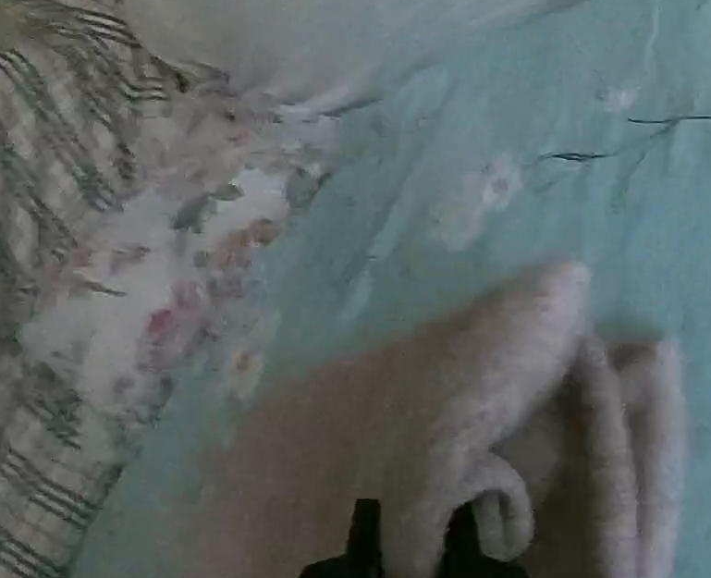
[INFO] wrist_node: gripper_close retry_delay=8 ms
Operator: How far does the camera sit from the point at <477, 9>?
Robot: Estimated at 39.8 centimeters.
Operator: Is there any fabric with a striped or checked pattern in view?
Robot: Yes, there's some with dark lines along the left side.
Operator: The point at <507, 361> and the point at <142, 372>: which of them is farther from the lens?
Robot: My answer is the point at <142, 372>.
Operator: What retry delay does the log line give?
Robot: The retry delay is 8 ms.
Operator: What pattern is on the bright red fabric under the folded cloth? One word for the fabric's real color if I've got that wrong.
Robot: Teal
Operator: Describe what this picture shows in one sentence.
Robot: A dim close-up of a folded pale fuzzy cloth near two dark gripper tips, on a blue-green fabric with floral and striped material to the left.
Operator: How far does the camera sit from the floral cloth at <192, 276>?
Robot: It's about 56.8 centimeters away.
